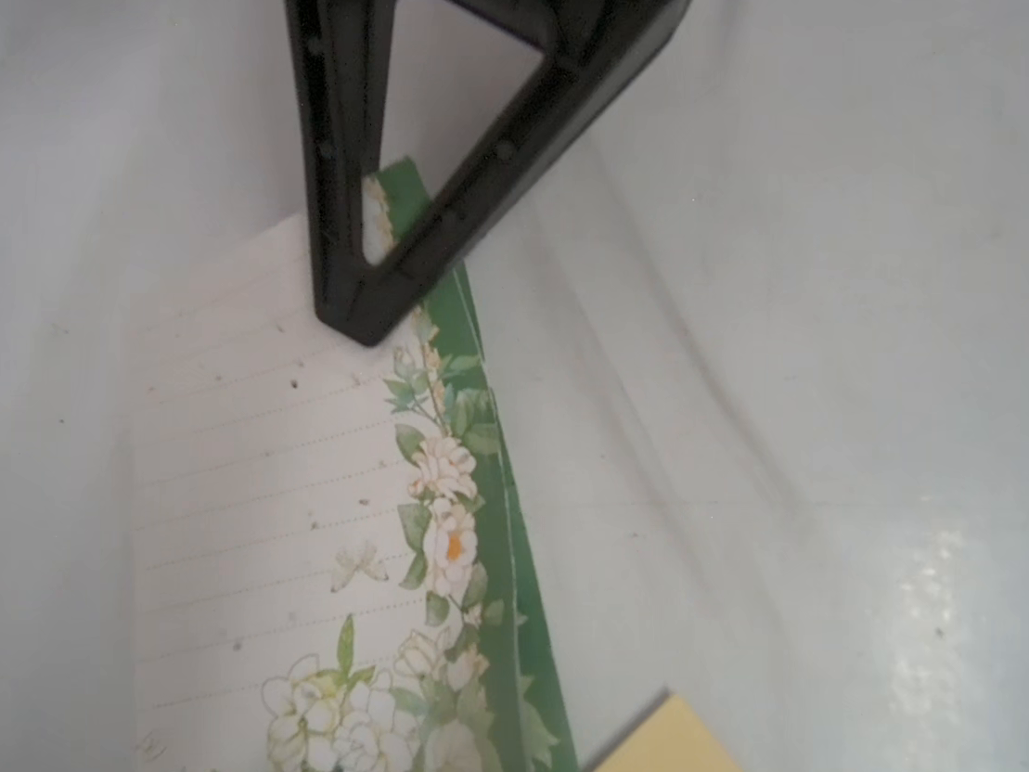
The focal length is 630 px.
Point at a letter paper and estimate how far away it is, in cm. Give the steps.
Pixel: (280, 565)
Edges: (135, 581), (524, 525)
Span in pixels = √((524 - 135)² + (581 - 525)²) = 393 px
Real span ≈ 8.5 cm
Distance from the camera = focal length · real span / span in pixels = 630 · 8.5 / 393 = 13.6 cm
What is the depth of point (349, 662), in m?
0.125
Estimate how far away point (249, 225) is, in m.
0.161
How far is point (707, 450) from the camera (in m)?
0.128
